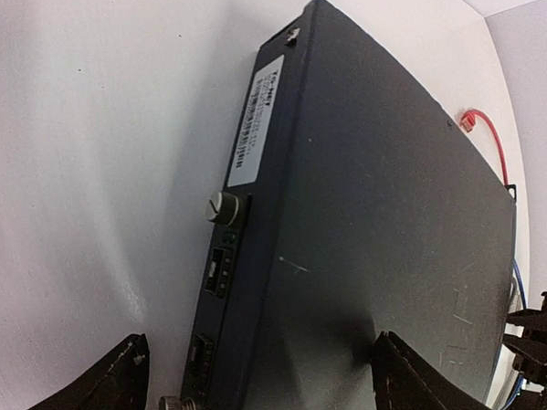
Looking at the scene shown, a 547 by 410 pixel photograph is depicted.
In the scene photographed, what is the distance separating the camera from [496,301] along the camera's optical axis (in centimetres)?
19.2

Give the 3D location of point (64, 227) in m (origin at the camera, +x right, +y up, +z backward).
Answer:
(-0.067, -0.008, -0.084)

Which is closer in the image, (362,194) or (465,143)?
(362,194)

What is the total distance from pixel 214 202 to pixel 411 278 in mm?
81

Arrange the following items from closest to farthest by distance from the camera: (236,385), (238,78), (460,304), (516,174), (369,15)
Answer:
(236,385), (238,78), (460,304), (369,15), (516,174)

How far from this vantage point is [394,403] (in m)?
0.08

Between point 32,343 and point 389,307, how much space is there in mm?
125

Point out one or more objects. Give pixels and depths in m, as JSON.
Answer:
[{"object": "thumbscrew", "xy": [222, 206], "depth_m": 0.087}, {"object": "white label", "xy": [268, 118], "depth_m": 0.097}]

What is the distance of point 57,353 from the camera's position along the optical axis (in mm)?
79

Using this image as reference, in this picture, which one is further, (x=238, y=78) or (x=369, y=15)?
(x=369, y=15)

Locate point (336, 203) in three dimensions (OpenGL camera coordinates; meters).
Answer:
(0.018, 0.000, -0.090)

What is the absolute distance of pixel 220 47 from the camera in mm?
120

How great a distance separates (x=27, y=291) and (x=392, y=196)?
0.13 m

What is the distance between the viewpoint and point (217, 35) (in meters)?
0.12

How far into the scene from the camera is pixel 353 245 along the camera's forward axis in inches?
3.68

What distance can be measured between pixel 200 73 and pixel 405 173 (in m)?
0.09

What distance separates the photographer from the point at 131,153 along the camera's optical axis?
0.323ft

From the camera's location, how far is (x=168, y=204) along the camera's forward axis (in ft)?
0.35
